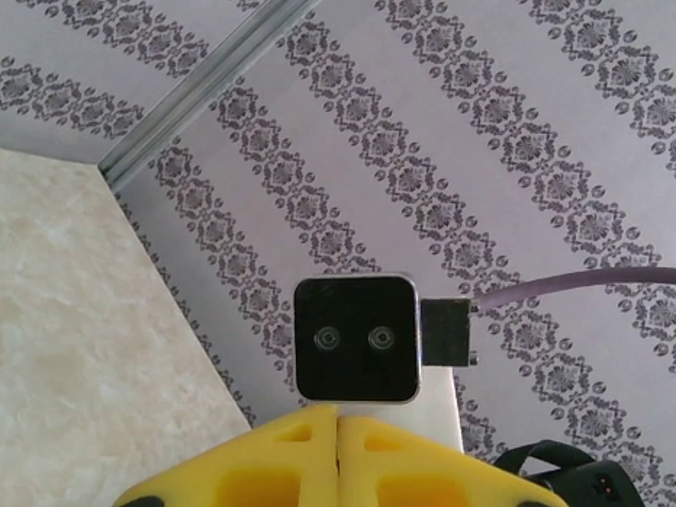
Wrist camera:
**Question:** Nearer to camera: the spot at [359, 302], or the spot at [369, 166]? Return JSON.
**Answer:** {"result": "spot at [359, 302]"}

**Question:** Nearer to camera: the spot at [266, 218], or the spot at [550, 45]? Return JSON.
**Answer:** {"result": "spot at [550, 45]"}

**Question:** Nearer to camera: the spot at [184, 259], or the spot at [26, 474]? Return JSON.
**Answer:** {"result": "spot at [26, 474]"}

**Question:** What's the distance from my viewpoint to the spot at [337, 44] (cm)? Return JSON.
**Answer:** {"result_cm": 76.1}

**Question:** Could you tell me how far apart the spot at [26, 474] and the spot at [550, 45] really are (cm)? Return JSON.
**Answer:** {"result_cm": 68.7}

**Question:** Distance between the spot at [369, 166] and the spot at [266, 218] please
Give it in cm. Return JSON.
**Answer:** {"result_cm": 16.4}

